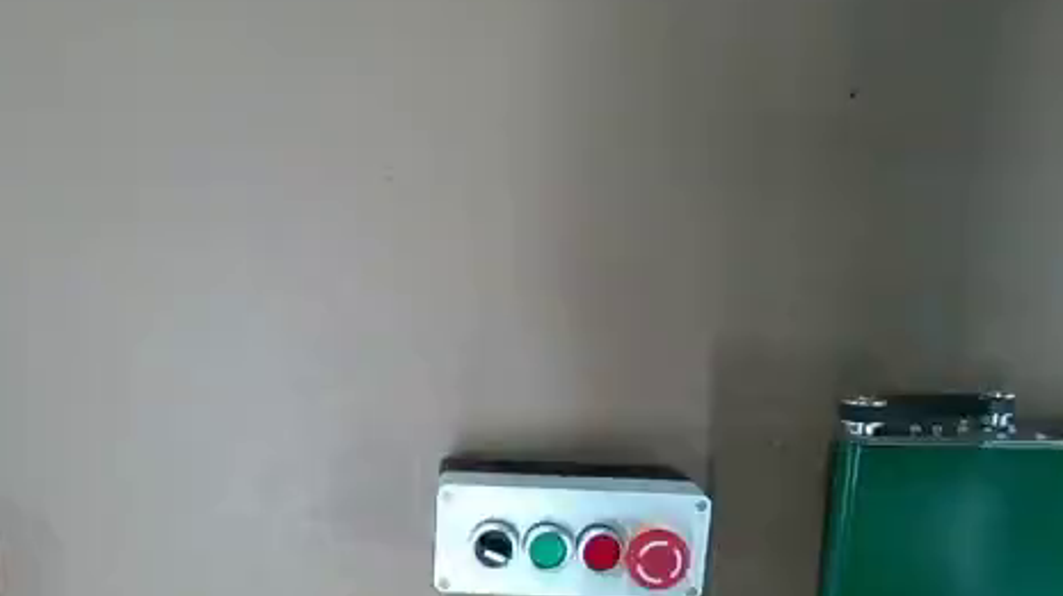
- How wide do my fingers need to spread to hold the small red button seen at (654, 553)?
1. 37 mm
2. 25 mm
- 1.
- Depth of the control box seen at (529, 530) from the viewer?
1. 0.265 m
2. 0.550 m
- 2.
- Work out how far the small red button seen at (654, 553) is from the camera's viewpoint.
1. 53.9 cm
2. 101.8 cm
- 1.
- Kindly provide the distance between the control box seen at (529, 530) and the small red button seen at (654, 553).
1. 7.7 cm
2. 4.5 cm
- 1.
